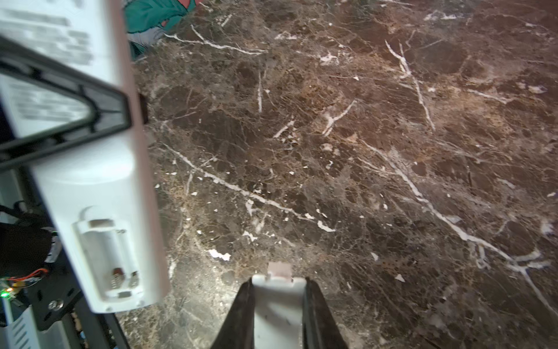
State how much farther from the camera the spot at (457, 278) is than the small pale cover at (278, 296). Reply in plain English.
About 0.102 m.
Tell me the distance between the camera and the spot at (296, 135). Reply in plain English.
0.289 m or so.
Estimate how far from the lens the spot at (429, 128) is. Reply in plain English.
I'd estimate 0.249 m.
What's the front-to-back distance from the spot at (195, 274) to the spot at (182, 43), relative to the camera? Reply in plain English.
Estimated 0.199 m.
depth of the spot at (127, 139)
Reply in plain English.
Close to 0.099 m.
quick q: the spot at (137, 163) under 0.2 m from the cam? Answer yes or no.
yes
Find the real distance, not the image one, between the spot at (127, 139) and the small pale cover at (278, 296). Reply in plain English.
Just about 0.103 m.
